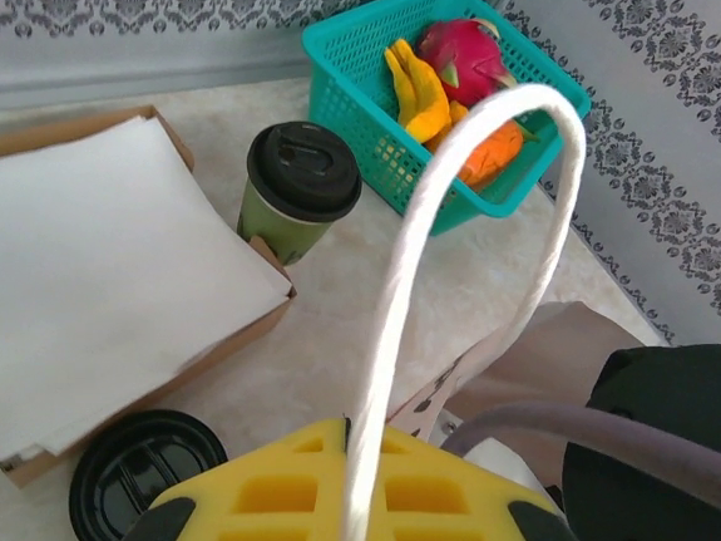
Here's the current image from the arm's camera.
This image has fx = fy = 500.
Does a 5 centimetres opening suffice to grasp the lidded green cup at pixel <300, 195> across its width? no
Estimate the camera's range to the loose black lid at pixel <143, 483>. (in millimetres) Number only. 304
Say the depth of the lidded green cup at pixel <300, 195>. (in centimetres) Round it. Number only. 34
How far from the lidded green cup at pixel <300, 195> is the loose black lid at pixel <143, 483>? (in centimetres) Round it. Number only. 21
